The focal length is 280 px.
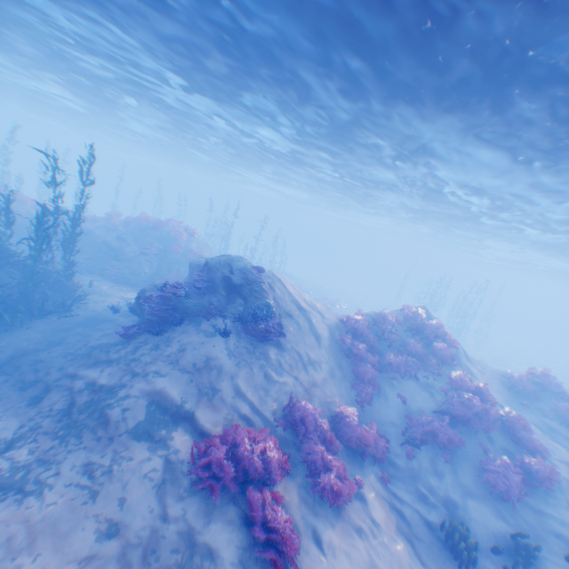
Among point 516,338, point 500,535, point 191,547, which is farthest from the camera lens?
point 516,338

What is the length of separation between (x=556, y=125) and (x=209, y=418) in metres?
15.1

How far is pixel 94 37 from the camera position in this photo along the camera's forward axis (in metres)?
14.1

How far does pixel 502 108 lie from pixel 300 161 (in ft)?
55.7

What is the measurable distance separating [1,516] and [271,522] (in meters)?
5.16

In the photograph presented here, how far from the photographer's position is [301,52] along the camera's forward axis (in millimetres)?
10320

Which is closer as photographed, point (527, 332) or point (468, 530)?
point (468, 530)

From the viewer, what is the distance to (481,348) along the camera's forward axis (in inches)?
1398

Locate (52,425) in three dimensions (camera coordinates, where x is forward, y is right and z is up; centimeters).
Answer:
(726, -591, -360)

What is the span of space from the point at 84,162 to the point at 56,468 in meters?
12.9

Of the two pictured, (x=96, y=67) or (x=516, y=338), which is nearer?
(x=96, y=67)

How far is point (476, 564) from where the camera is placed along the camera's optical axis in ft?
26.7

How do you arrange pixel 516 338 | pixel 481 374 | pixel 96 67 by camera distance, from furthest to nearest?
1. pixel 516 338
2. pixel 96 67
3. pixel 481 374

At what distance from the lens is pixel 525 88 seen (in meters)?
8.72

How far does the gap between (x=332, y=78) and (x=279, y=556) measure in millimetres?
14890

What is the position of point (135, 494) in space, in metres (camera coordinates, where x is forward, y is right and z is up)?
(5.96, -3.12, -4.41)

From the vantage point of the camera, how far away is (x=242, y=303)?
11.6 metres

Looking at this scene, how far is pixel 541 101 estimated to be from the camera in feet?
29.7

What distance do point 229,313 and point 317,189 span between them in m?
28.8

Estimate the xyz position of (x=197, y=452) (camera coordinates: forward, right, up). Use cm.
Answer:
(700, -213, -415)

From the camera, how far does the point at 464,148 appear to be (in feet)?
44.9

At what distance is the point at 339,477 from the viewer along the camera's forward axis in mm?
7980

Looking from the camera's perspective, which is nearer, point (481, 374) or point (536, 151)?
point (536, 151)
